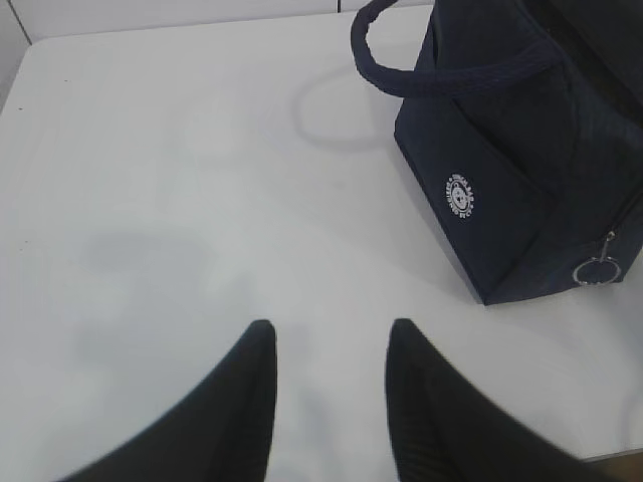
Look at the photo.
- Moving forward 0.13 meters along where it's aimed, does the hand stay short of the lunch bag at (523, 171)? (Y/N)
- Y
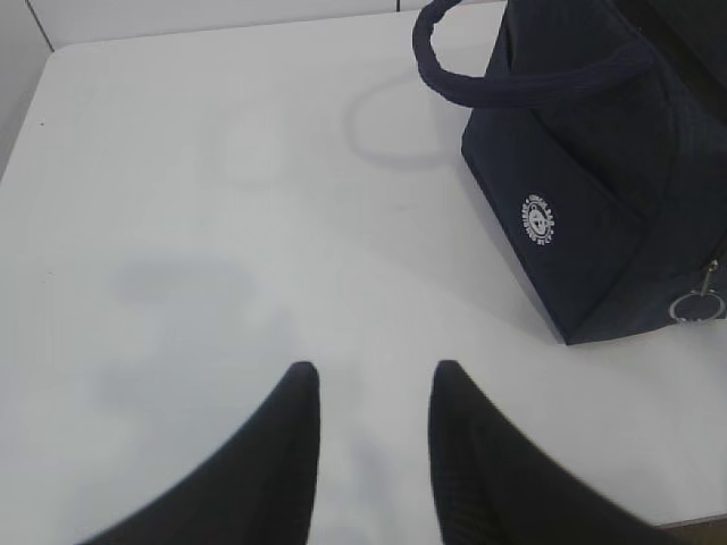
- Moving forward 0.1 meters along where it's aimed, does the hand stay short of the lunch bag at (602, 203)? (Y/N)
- Y
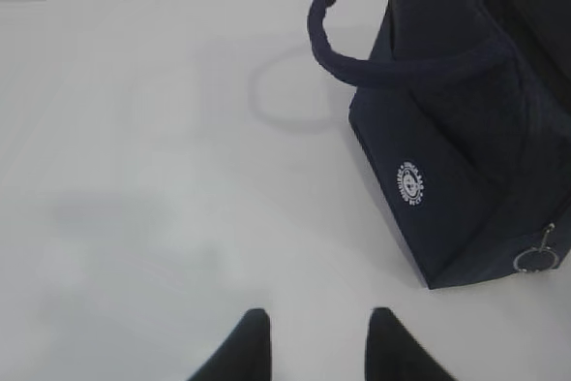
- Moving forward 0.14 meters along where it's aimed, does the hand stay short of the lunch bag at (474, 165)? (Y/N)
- Y
